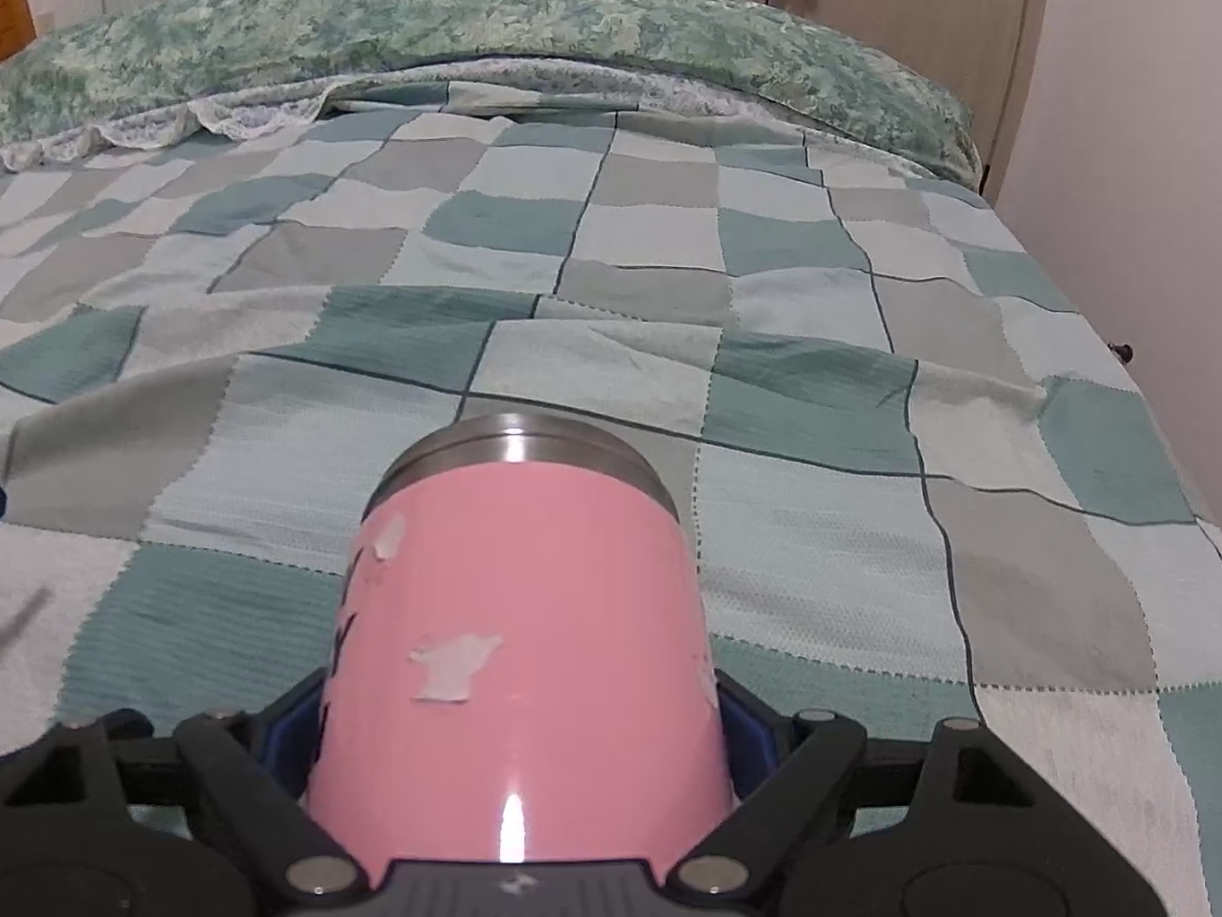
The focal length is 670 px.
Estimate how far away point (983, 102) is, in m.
1.343
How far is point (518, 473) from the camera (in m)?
0.118
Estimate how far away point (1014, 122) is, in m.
1.348
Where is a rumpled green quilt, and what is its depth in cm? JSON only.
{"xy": [475, 28], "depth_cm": 60.9}
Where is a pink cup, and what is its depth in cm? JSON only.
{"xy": [520, 637], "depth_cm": 9.6}
